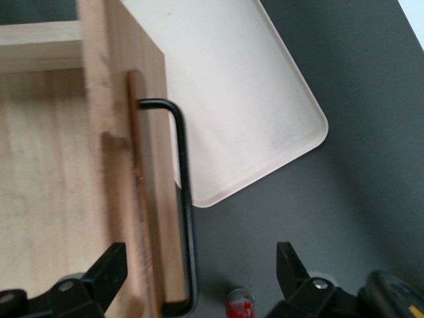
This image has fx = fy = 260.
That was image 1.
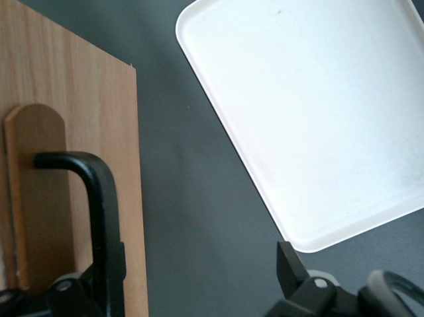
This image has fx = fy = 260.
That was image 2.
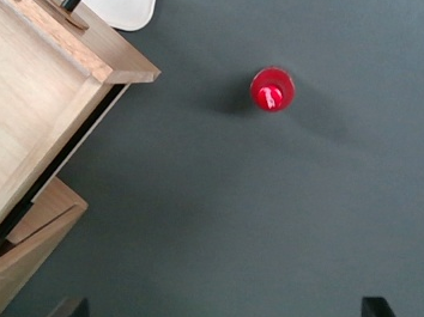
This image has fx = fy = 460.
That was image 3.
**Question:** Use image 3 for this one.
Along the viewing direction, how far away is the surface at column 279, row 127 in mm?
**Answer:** The depth is 666 mm.

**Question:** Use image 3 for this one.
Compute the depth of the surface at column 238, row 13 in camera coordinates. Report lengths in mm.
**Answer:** I'd say 636 mm.

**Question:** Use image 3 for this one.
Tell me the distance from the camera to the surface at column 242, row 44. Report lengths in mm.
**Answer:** Somewhere near 646 mm.

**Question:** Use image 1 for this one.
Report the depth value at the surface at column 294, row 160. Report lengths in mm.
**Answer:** Looks like 434 mm.

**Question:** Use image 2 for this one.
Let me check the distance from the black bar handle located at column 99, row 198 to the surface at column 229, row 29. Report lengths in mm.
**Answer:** About 321 mm apart.

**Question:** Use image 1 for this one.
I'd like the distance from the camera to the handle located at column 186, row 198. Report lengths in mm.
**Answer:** The handle located at column 186, row 198 sits about 205 mm away.

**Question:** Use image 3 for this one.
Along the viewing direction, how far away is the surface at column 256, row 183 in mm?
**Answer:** The depth is 692 mm.

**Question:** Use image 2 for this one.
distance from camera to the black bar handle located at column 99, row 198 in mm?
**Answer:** Roughly 107 mm from the viewpoint.

